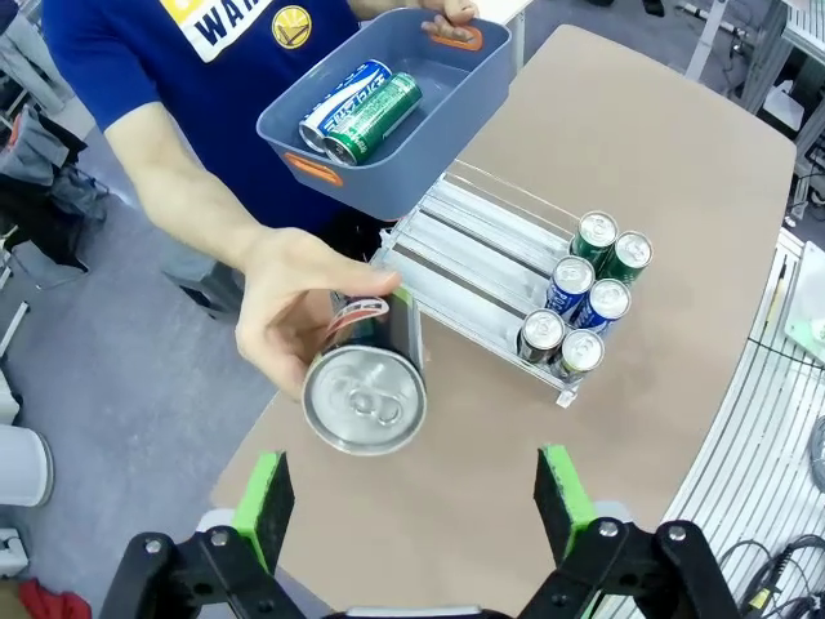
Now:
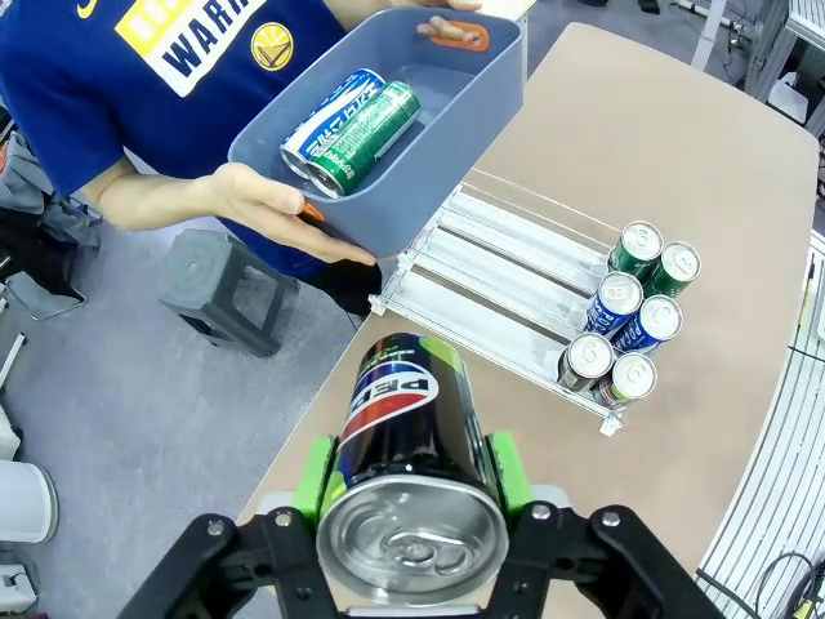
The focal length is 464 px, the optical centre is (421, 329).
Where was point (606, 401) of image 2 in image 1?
[561, 374]
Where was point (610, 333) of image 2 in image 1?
[567, 312]
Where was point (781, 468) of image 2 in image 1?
[741, 457]
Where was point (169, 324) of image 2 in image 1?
[170, 296]
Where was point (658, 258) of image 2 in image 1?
[612, 245]
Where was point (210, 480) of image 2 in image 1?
[202, 448]
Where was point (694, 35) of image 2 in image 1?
[694, 39]
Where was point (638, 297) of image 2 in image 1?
[590, 279]
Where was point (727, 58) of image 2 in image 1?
[728, 63]
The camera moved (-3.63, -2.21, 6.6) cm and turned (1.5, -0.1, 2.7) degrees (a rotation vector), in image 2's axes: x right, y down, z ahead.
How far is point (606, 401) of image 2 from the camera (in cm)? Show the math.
In image 1: (561, 374)
Lens distortion: too large to triangulate
Depth ≈ 55.3 cm
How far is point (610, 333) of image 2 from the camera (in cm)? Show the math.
In image 1: (567, 312)
Lens distortion: too large to triangulate
Depth ≈ 54.3 cm
